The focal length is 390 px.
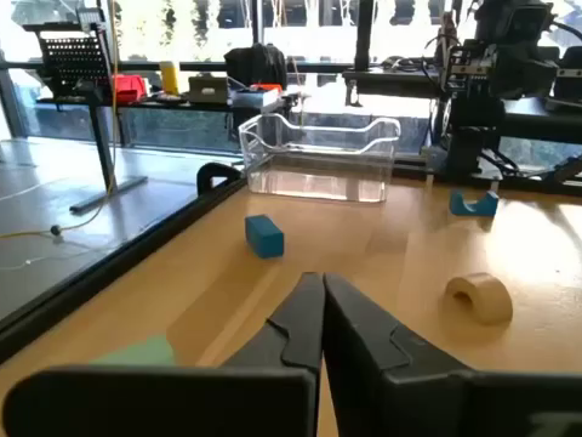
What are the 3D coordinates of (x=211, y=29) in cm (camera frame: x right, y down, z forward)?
(-67.2, -159.1, 331.0)

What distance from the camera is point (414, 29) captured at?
286.4 cm

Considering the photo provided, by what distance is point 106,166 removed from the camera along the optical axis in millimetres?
2763

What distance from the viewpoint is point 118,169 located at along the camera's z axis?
3634 mm

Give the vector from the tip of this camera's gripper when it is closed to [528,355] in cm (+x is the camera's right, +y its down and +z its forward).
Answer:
(18.6, 9.2, 21.1)

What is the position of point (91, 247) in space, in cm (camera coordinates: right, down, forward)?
(-122.0, 17.5, 237.2)

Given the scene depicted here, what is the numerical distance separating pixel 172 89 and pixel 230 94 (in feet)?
1.35

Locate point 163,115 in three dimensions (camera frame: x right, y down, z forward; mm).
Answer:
(-1190, -951, 3637)

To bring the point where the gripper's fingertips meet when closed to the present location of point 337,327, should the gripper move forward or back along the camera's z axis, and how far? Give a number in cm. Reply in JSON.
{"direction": "back", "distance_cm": 2.7}

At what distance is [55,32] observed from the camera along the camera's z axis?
202.6 cm

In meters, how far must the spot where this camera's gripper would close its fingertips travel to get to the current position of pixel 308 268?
0.34

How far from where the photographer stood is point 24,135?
4.67 m

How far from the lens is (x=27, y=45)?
12.738 feet

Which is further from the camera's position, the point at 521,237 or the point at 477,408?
the point at 521,237

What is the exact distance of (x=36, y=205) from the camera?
2.97 meters

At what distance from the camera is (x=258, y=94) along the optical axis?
2.06 meters

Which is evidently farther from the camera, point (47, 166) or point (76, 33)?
point (47, 166)

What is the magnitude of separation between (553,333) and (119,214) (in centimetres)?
285.4

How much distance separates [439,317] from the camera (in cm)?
36.7

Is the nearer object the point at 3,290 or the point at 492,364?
the point at 492,364

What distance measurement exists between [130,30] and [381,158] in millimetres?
3598

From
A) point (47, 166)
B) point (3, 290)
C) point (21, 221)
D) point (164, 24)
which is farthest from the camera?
point (47, 166)

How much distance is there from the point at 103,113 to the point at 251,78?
1034mm

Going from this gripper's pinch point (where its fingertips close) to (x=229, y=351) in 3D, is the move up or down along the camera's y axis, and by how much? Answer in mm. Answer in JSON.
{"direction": "down", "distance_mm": 90}

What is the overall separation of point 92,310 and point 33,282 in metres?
2.09

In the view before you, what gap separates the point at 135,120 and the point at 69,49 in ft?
5.59

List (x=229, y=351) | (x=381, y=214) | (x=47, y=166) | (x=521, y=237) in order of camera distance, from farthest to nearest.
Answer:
(x=47, y=166), (x=381, y=214), (x=521, y=237), (x=229, y=351)
